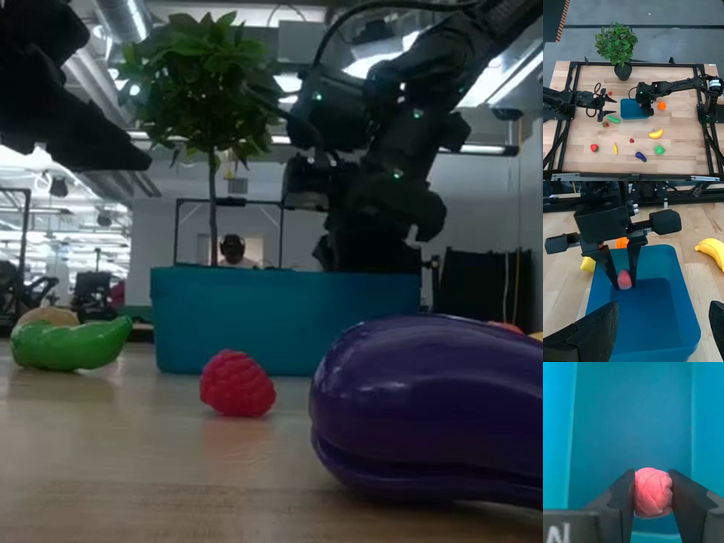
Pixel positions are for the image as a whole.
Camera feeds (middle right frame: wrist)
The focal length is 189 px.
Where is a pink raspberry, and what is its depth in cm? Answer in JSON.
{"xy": [624, 279], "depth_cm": 28.5}
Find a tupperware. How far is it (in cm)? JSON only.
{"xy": [657, 315], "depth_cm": 29.0}
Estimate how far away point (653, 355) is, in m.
0.188
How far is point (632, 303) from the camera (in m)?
0.310
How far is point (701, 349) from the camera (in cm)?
24.7
